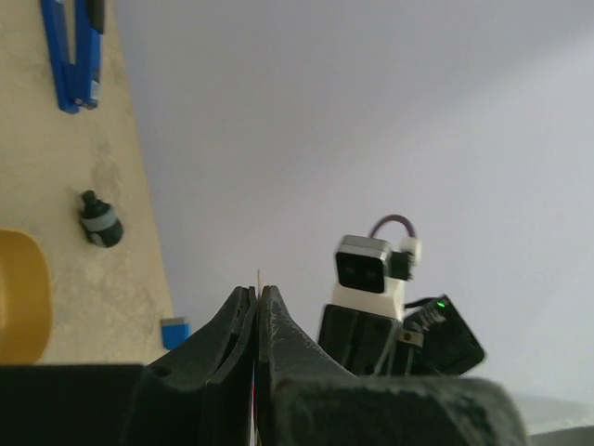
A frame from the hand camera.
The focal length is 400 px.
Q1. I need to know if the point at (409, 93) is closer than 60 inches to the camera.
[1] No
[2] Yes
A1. [2] Yes

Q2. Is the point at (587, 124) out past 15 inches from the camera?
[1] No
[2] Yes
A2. [2] Yes

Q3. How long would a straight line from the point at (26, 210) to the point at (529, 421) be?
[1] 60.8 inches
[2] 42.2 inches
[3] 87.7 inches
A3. [2] 42.2 inches

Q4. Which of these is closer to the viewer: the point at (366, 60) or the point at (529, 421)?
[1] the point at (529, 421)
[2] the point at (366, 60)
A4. [2] the point at (366, 60)

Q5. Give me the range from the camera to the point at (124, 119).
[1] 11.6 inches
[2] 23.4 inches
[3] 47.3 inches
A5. [2] 23.4 inches

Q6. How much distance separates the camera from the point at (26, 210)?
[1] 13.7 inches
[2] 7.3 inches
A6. [1] 13.7 inches

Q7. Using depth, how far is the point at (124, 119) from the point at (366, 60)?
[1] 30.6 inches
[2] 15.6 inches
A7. [2] 15.6 inches

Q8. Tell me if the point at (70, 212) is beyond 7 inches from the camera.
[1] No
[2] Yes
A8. [2] Yes

